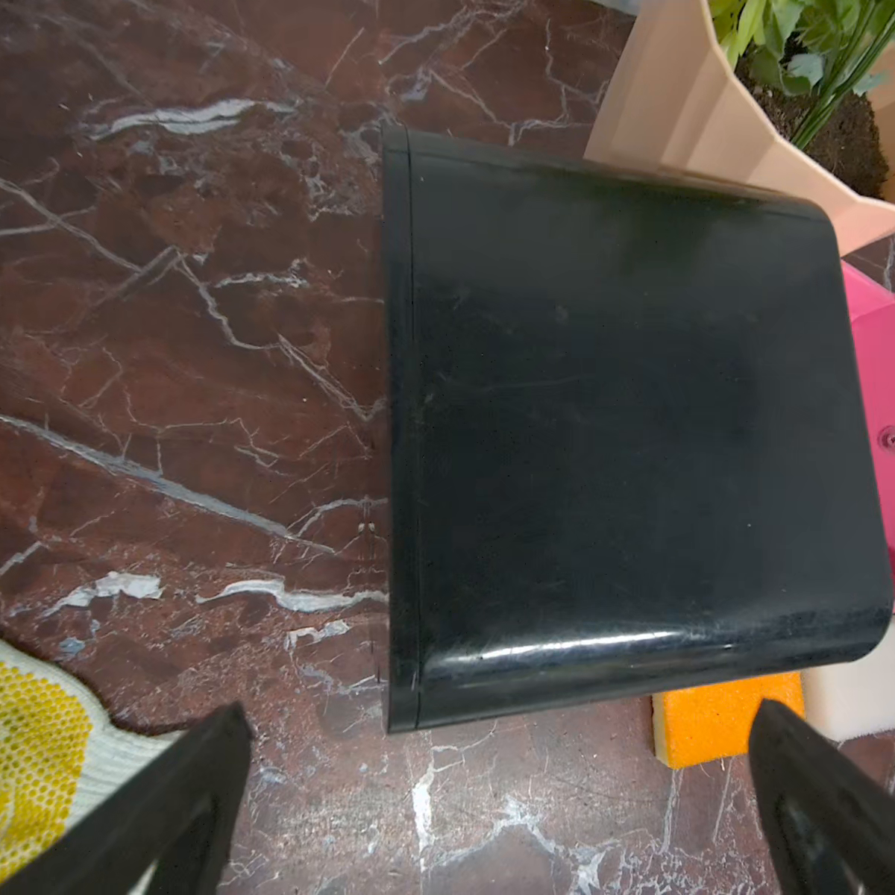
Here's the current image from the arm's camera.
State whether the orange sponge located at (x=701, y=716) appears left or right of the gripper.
Right
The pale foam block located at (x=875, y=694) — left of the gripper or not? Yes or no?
No
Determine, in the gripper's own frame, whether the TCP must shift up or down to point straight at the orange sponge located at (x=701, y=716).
Down
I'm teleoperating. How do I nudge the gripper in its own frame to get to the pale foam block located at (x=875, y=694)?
Right 282mm, down 235mm, forward 191mm
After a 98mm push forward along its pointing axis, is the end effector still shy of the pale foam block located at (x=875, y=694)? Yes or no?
Yes
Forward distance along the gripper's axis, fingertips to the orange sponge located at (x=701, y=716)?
161mm
